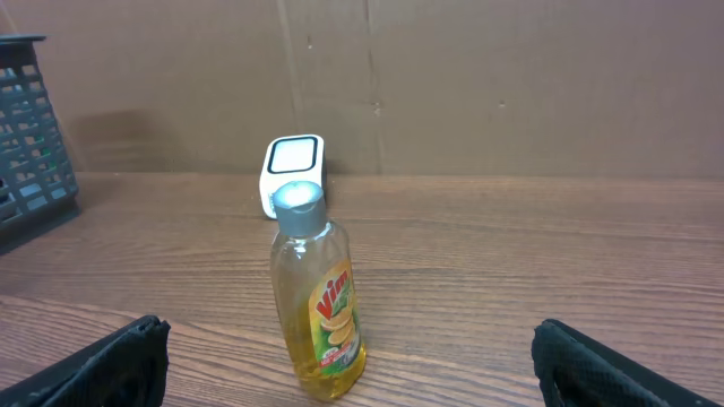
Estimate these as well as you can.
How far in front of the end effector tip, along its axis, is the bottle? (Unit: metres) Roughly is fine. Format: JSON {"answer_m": 0.11}
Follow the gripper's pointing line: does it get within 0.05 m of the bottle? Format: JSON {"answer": false}
